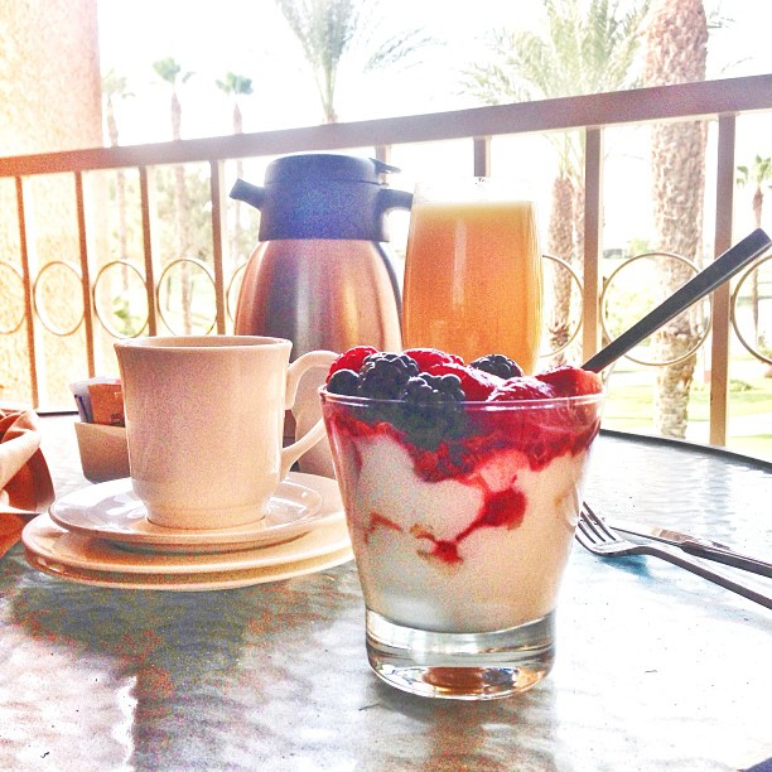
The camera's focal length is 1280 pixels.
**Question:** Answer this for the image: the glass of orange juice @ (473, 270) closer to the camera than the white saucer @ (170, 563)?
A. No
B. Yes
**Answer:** A

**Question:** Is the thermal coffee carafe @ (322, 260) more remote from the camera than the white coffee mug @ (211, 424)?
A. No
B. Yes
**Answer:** B

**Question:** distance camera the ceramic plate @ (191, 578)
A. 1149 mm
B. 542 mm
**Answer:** B

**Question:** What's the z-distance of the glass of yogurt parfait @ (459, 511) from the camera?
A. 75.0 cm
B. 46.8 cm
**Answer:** B

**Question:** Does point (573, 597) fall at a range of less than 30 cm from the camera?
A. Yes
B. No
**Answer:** B

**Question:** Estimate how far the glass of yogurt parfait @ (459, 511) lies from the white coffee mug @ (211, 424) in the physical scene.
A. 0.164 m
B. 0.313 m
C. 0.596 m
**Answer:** A

